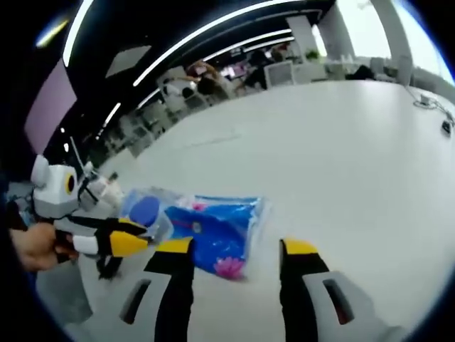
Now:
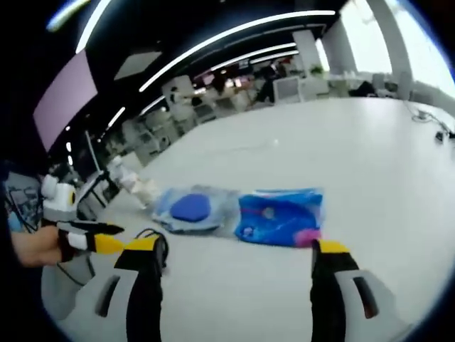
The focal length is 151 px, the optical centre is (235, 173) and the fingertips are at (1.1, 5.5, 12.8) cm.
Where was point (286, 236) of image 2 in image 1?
[210, 260]
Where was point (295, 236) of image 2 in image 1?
[216, 265]
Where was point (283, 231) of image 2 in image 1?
[208, 254]
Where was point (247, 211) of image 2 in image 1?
[178, 224]
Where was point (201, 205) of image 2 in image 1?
[152, 209]
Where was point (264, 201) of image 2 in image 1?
[190, 215]
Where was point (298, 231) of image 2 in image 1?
[220, 257]
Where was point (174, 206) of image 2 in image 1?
[132, 209]
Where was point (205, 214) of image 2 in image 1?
[151, 219]
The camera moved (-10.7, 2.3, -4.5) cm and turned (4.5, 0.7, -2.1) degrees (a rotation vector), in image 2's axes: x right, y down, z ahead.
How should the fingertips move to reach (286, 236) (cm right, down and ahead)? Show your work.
In image 1: (210, 260)
Lens distortion: too large to triangulate
Depth by eye ≈ 18.8 cm
Right of the camera ≈ 7.1 cm
Down from the camera ≈ 8.6 cm
Offset = (right, down, depth) - fingertips = (7.1, 8.6, 18.8) - (1.1, 5.5, 12.8) = (6.0, 3.1, 6.0) cm
Between the fingers? no
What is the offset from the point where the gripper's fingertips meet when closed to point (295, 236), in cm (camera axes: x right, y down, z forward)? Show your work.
In image 1: (216, 265)
Lens distortion: too large to triangulate
Depth by eye ≈ 18.0 cm
Right of the camera ≈ 8.1 cm
Down from the camera ≈ 8.5 cm
Offset = (right, down, depth) - fingertips = (8.1, 8.5, 18.0) - (1.1, 5.5, 12.8) = (7.0, 3.0, 5.2) cm
Between the fingers? no
